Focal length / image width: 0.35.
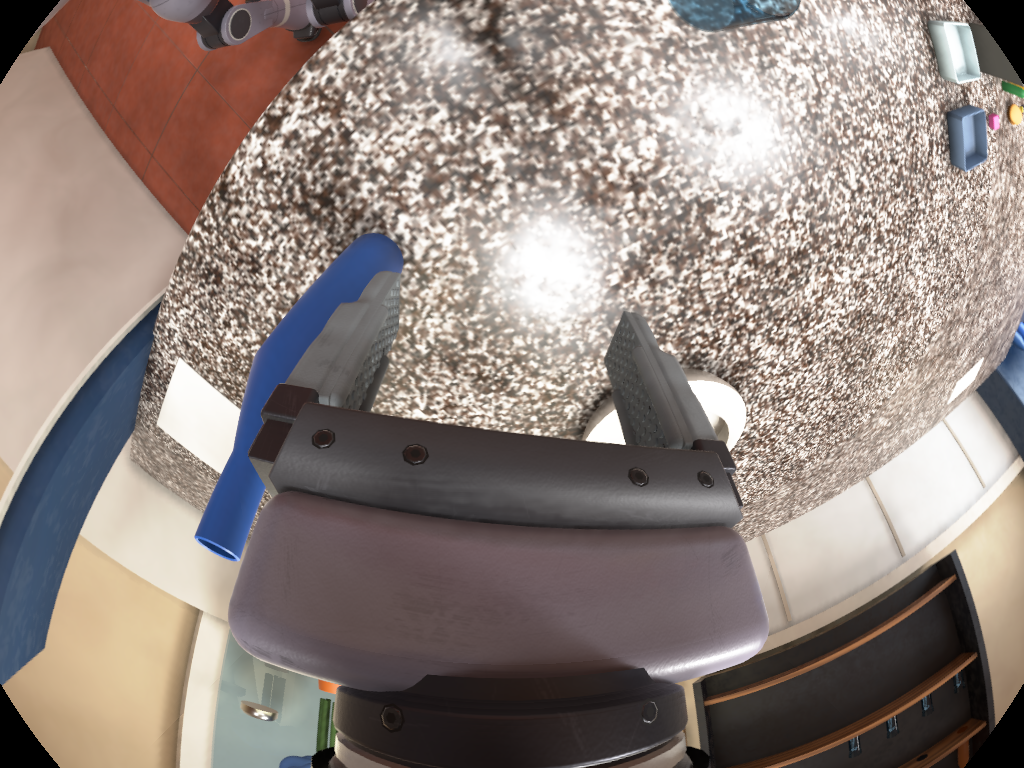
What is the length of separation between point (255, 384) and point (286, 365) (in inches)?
0.81

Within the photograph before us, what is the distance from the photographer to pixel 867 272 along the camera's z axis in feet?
1.005

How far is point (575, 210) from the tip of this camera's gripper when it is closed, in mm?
202

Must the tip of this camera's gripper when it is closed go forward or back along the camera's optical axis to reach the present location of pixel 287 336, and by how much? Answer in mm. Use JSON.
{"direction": "forward", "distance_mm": 24}

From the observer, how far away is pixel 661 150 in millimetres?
251

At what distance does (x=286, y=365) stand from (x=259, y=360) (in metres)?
0.021

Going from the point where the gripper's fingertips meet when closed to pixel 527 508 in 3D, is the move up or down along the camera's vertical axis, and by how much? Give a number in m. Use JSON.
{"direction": "down", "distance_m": 0.049}

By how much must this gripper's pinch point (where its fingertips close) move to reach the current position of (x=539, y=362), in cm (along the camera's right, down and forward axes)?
(3.3, 0.3, 26.4)

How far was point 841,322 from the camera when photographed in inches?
14.40

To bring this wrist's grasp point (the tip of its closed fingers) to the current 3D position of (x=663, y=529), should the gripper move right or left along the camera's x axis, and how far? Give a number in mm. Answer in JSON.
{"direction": "right", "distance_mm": 30}

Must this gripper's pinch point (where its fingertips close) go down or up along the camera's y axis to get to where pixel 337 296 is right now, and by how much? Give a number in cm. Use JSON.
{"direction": "up", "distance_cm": 3.0}

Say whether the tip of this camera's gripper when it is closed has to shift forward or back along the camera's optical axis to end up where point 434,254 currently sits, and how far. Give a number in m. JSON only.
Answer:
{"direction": "forward", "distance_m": 0.171}

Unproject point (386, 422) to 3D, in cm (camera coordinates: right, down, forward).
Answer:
(-2.4, 0.7, 6.5)

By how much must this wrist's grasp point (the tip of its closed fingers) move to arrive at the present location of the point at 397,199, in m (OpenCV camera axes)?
(-0.103, -0.138, 0.132)

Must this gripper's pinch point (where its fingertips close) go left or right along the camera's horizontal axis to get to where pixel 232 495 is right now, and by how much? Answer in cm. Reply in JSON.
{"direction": "left", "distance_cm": 12.3}

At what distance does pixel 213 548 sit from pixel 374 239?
275 mm

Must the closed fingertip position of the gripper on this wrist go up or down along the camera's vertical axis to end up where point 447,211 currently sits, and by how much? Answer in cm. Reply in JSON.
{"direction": "up", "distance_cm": 12.7}

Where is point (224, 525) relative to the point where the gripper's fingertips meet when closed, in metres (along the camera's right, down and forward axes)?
(-0.122, 0.089, -0.042)

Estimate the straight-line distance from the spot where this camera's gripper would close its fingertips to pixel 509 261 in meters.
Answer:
0.200

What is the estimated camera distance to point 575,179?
0.275 m
